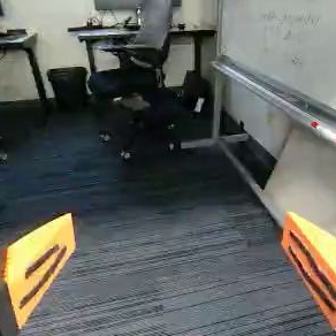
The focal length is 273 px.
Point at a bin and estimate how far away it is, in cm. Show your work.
Location: (68, 88)
Endpoints: (66, 67), (70, 109)
Size in the image = √((70 − 66)² + (109 − 67)²) = 42 px
Real size ≈ 42.2 cm
Depth = focal length × real size ÷ size in the image = 273 × 42.2 ÷ 42 = 274.3 cm
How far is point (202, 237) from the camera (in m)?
1.359
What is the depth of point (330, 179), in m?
1.113
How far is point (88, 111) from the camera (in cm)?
284.9
